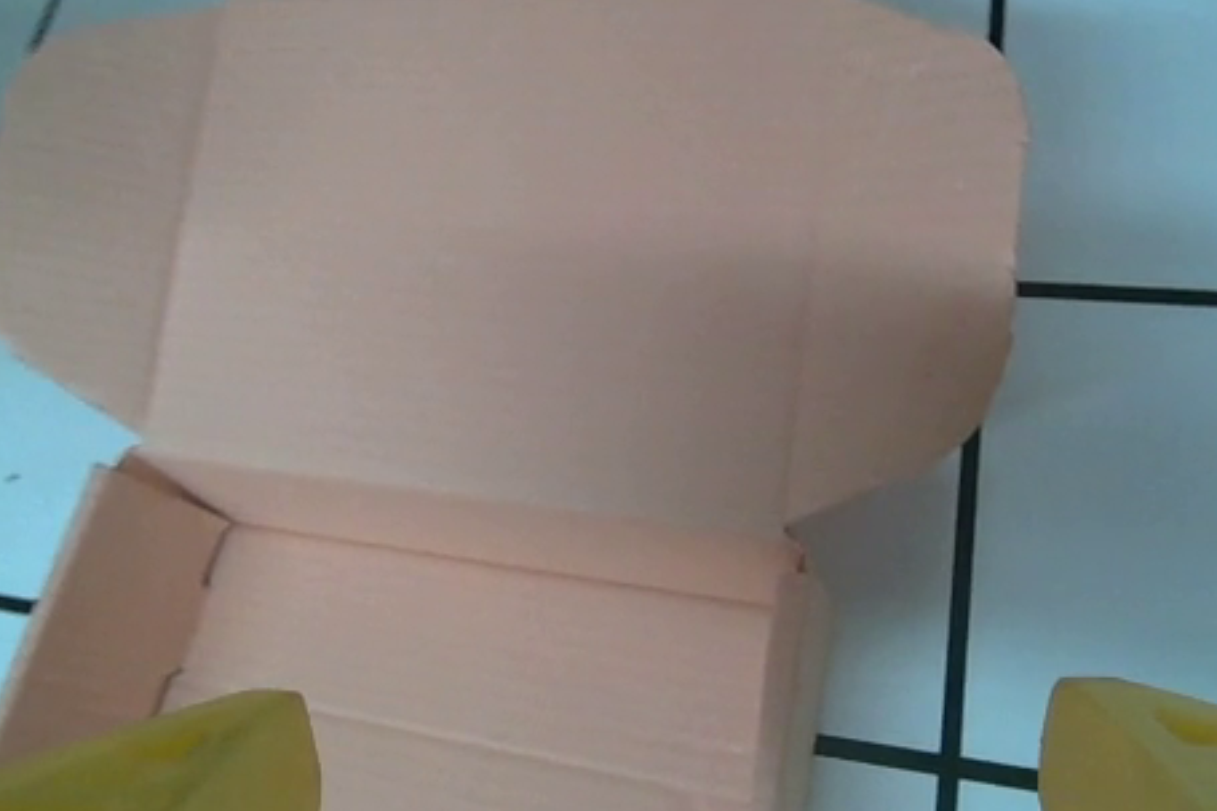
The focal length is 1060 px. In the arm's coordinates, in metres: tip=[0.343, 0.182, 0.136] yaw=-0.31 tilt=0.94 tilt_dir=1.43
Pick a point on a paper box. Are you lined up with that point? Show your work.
Paper box: pixel (506, 260)
Spot straight below the gripper: (826, 804)
Error right in the image ≈ -0.048 m
Error up in the image ≈ 0.096 m
Image right, in the arm's axes = (cos(yaw), sin(yaw)) = (cos(-0.31), sin(-0.31)) = (0.952, -0.305)
Image up, in the arm's axes = (-sin(yaw), cos(yaw)) = (0.305, 0.952)
Move = error right × image right + error up × image up = -0.048 × (0.952, -0.305) + 0.096 × (0.305, 0.952) = (-0.016, 0.106) m
Goal = tip + move = (0.343, 0.182) + (-0.016, 0.106) = (0.327, 0.288) m
Length of the move = √((-0.016)² + 0.106²) = 0.107 m
Lined up (within 0.02 m)? 0.107 ≥ 0.02, so no
